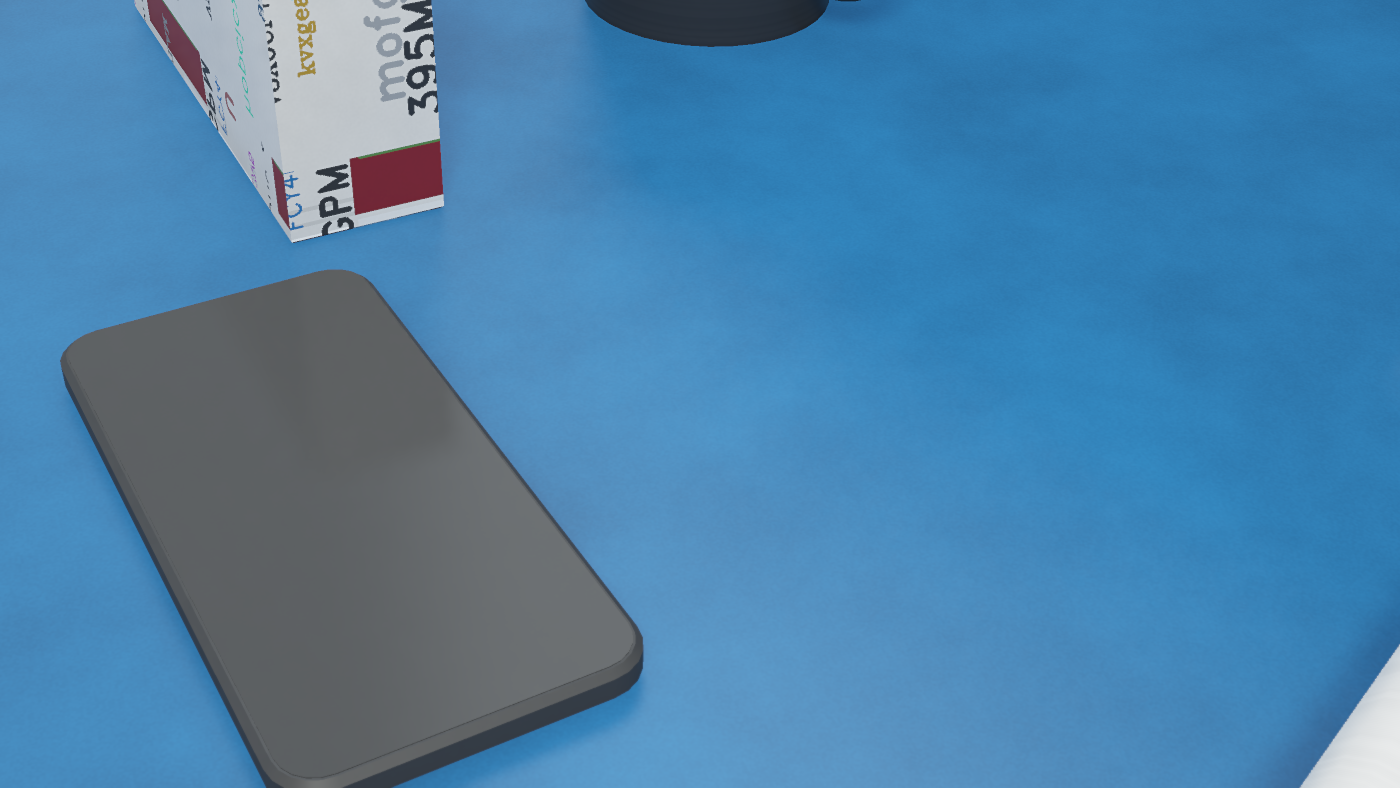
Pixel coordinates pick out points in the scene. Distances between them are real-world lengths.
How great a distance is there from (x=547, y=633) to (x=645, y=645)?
21mm

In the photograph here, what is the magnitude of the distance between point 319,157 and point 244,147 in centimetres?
4.0

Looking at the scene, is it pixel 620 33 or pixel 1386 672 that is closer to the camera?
pixel 1386 672

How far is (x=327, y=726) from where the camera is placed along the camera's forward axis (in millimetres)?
321

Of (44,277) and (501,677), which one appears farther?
(44,277)

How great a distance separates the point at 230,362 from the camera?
0.406m

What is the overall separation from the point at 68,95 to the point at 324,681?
10.30 inches

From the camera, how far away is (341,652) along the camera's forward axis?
1.101ft

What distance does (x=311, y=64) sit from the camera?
0.435 meters

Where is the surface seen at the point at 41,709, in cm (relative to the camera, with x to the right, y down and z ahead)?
(-12.2, 5.8, 33.3)

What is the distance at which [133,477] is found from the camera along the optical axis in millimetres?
373

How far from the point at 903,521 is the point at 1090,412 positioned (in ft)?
0.202

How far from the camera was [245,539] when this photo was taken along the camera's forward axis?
359mm

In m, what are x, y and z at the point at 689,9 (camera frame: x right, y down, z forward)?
(-0.003, -0.118, 0.551)

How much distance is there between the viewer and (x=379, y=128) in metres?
0.454

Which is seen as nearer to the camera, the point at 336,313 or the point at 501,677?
the point at 501,677

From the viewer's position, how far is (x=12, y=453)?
39.1 centimetres
